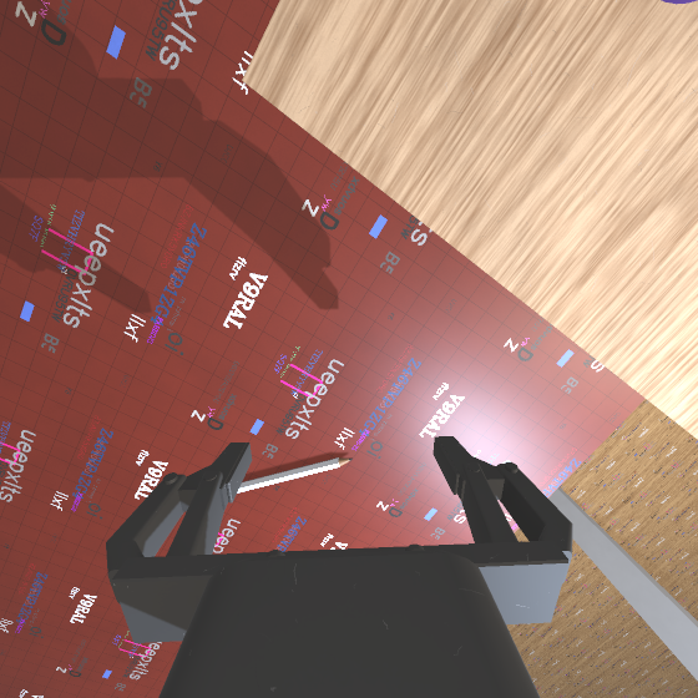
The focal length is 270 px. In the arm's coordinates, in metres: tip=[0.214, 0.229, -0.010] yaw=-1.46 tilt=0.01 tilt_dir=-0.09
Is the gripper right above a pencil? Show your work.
Pencil: pixel (293, 474)
Where the gripper would land: (342, 391)
Gap right in the image ≈ -0.038 m
Gap up in the image ≈ -0.062 m
Image right, in the arm's axes = (cos(yaw), sin(yaw)) = (cos(-1.46), sin(-1.46)) = (0.111, -0.994)
Image up, in the arm's axes = (-sin(yaw), cos(yaw)) = (0.994, 0.111)
Move = gap right × image right + gap up × image up = -0.038 × (0.111, -0.994) + (-0.062) × (0.994, 0.111) = (-0.066, 0.031) m
Target = tip + move = (0.214, 0.229) + (-0.066, 0.031) = (0.148, 0.260) m
Length of the move = √((-0.066)² + 0.031²) = 0.073 m
Lined up (within 0.02 m)? 0.073 ≥ 0.02, so no
